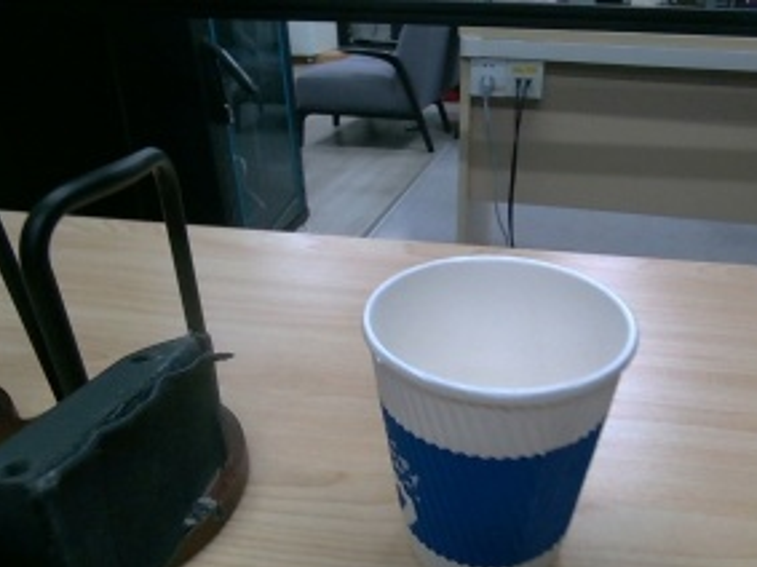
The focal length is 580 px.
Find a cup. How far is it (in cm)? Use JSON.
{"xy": [501, 413], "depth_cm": 14.1}
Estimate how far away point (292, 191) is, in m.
2.059
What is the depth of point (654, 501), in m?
0.228
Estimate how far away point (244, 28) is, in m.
1.565
